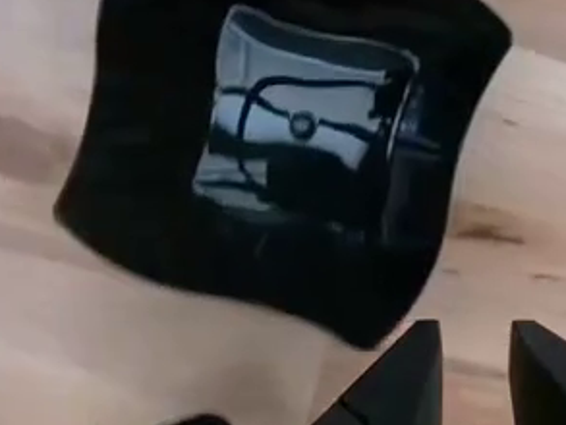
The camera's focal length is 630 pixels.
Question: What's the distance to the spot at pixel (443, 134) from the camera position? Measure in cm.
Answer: 17.0 cm

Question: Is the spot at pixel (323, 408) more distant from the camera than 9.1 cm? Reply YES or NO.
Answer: YES

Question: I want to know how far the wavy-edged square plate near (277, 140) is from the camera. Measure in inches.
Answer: 7.0 in

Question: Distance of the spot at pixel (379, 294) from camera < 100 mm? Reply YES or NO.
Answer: NO

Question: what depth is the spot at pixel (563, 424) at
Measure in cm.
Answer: 7.0 cm

